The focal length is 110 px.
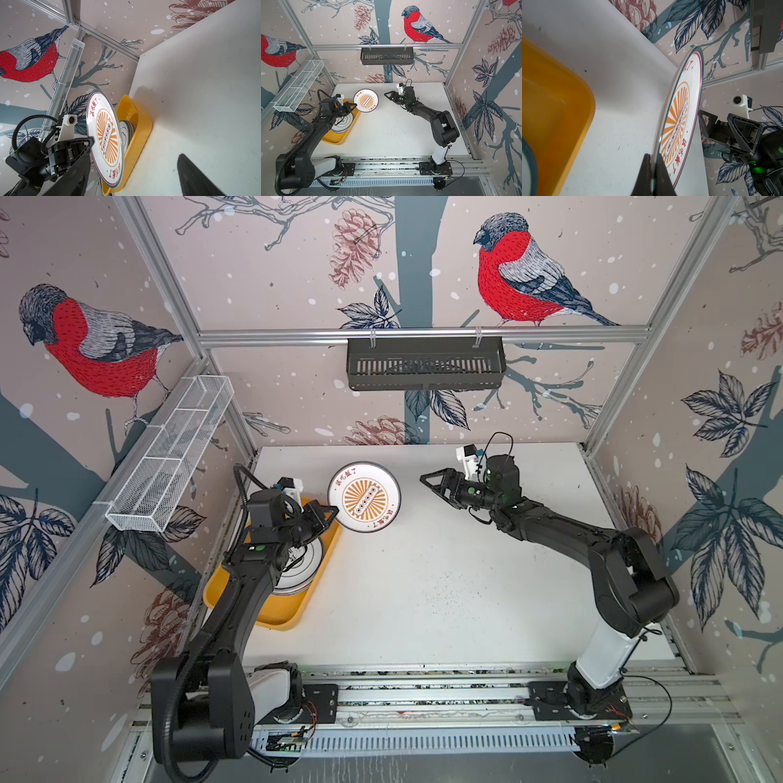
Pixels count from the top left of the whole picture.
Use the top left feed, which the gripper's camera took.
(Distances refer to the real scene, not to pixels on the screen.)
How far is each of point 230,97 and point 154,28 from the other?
1.274 feet

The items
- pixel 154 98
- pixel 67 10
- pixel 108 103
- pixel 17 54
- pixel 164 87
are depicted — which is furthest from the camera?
pixel 17 54

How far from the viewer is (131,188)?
40.7cm

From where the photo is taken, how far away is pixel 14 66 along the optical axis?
52.8cm

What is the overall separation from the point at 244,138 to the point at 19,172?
0.50 meters

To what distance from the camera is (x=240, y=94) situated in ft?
0.65

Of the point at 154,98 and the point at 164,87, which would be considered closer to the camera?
the point at 164,87

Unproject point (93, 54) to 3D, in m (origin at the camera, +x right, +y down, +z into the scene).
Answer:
(-0.216, -0.242, 0.655)

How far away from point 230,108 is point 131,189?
406mm

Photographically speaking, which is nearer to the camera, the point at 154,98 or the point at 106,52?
the point at 154,98

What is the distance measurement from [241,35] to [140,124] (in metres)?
0.31

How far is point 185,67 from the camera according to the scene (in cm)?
32.9

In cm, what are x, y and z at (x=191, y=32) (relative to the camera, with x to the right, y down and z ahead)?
(20.1, -19.9, 34.9)

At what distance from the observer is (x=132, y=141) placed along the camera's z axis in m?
0.35

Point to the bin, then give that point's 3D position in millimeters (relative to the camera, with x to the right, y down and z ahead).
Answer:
[140,129], at (34, 94, 357)

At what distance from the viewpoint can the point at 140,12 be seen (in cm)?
41.6

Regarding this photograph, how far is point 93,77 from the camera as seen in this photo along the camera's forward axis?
66.5 cm

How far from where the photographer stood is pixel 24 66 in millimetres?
542
